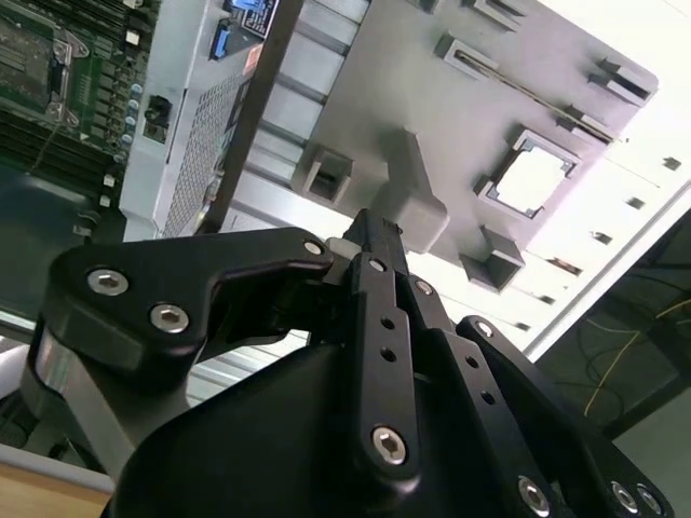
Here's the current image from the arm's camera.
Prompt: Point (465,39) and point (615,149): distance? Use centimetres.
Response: 15.9cm

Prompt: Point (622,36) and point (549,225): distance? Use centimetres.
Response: 15.5cm

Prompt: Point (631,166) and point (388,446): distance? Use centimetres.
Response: 39.0cm

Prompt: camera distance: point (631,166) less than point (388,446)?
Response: No

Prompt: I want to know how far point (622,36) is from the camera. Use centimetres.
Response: 30.4cm

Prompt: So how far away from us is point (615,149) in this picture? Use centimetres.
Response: 34.9cm

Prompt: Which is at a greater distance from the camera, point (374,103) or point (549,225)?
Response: Point (549,225)

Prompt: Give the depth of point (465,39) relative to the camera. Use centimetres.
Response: 30.5cm

